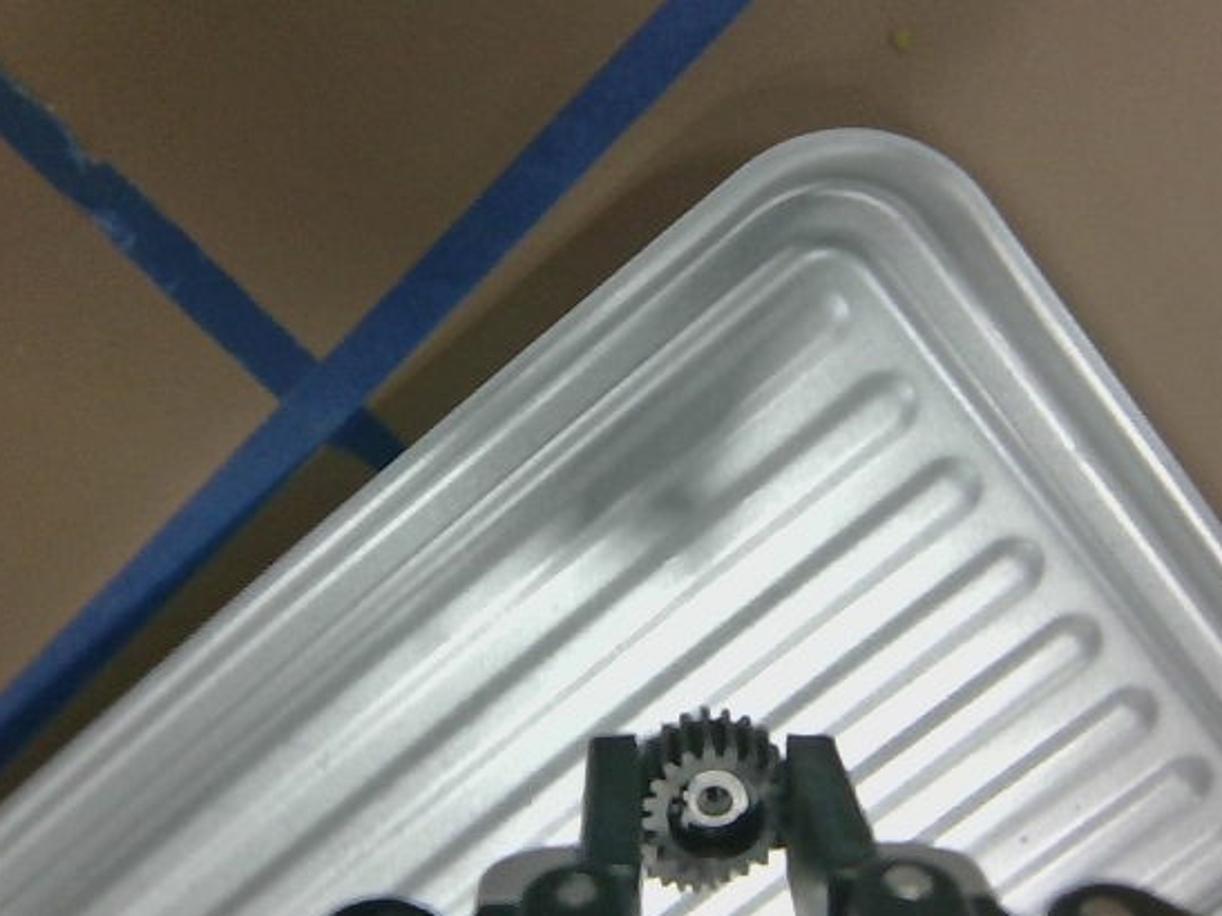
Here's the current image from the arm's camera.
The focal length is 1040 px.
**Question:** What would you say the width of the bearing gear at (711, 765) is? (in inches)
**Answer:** approx. 0.7 inches

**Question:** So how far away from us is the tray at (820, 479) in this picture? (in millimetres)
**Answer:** approx. 187 millimetres

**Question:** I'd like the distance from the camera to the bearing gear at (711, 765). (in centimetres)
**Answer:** approx. 14.5 centimetres

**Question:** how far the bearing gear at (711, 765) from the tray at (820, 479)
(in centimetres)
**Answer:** approx. 6.1 centimetres

